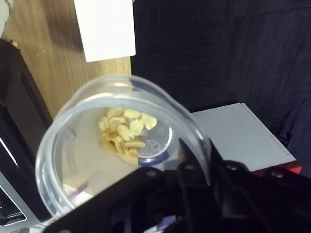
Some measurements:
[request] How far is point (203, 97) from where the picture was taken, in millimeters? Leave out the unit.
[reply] 1690
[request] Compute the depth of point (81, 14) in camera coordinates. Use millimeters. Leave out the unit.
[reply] 365
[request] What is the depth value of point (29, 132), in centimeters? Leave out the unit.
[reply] 36.5
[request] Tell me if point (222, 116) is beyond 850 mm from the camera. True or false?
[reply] true
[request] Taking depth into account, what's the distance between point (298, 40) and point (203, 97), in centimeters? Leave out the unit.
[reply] 63.9
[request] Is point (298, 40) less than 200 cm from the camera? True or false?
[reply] true
